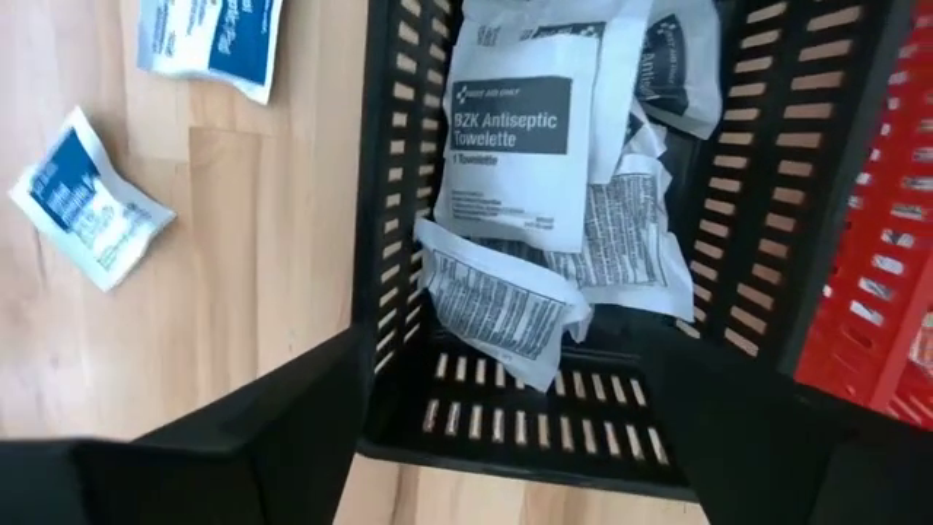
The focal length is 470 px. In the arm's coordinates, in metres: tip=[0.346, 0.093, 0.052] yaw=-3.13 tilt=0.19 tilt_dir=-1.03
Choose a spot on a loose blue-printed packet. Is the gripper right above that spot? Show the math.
Loose blue-printed packet: at (91, 216)
Going straight down, the gripper lands at: (515, 312)
Offset right in the picture ≈ -0.155 m
Offset up in the picture ≈ 0.027 m
Picture right, in the arm's axes = (cos(yaw), sin(yaw)) = (cos(-3.13), sin(-3.13)) = (-1.000, -0.012)
Picture up, in the arm's axes = (-sin(yaw), cos(yaw)) = (0.012, -1.000)
Move = offset right * picture right + offset up * picture up = -0.155 * (-1.000, -0.012) + 0.027 * (0.012, -1.000) = (0.155, -0.025) m
New position = tip + move = (0.346, 0.093) + (0.155, -0.025) = (0.501, 0.068) m
Distance to move = sqrt(0.155^2 + (-0.025)^2) = 0.157 m
Lined up (within 0.02 m)? 0.157 >= 0.02, so no
